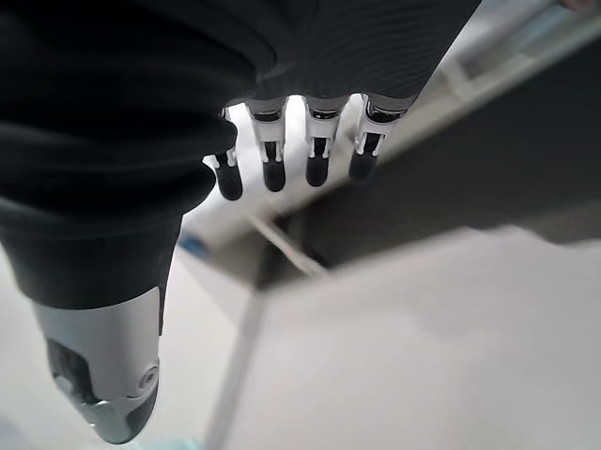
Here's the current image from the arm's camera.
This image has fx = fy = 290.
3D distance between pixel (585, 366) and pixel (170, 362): 102 cm
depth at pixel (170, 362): 91 cm
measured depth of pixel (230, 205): 96 cm
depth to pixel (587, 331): 56 cm
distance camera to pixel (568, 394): 53 cm
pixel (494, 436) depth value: 56 cm
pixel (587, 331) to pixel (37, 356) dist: 121 cm
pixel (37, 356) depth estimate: 70 cm
